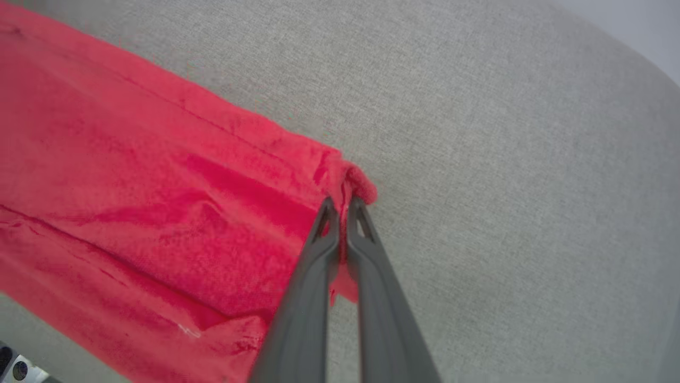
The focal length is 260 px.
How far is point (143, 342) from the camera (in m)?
0.17
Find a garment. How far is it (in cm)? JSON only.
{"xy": [163, 190], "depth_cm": 17.8}
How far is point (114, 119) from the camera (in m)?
0.18
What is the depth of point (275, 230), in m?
0.18
